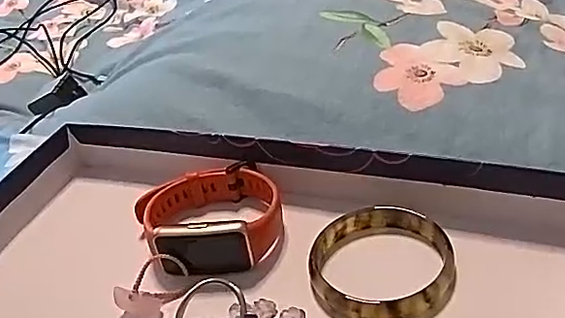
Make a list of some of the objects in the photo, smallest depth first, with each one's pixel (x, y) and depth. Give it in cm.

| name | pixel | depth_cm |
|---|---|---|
| orange smartwatch | [219, 247] | 25.9 |
| pink flower charm | [418, 79] | 46.9 |

